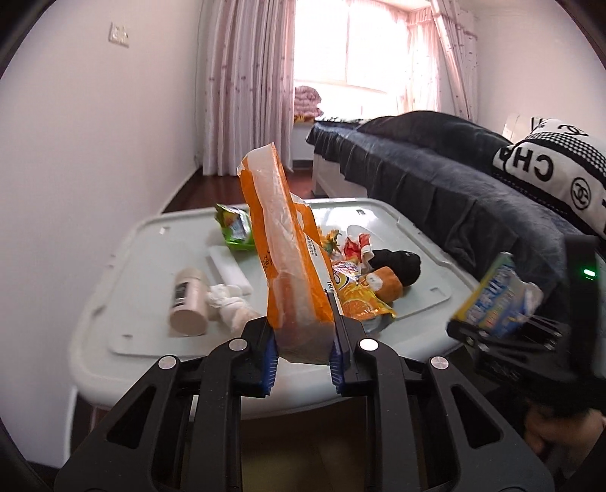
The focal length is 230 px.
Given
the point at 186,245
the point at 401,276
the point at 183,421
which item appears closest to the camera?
the point at 183,421

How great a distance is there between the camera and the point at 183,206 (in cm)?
143.2

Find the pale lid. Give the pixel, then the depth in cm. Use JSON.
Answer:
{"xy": [190, 275], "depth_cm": 26.7}

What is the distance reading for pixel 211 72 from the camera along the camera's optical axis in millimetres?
1381

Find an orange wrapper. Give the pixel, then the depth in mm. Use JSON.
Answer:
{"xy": [282, 242], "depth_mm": 87}

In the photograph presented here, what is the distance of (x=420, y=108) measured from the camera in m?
2.244

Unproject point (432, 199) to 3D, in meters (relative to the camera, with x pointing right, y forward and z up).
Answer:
(0.280, 0.453, 0.105)

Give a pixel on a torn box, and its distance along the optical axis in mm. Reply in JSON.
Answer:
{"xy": [496, 293], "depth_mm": 137}

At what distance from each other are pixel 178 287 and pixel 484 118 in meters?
3.184

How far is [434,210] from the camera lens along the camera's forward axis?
17.98 inches

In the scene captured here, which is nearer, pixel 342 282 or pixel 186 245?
pixel 342 282

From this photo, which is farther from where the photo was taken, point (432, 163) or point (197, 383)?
point (432, 163)

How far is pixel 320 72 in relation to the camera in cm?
200.9

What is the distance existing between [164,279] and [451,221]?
539 mm

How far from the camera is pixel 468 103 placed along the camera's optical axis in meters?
1.831

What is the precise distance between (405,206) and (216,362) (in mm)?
589

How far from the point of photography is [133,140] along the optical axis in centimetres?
72.9

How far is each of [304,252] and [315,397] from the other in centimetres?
18.3

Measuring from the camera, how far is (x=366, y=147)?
75.4 cm

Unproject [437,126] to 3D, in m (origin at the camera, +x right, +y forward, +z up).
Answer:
(0.429, 0.598, 0.391)
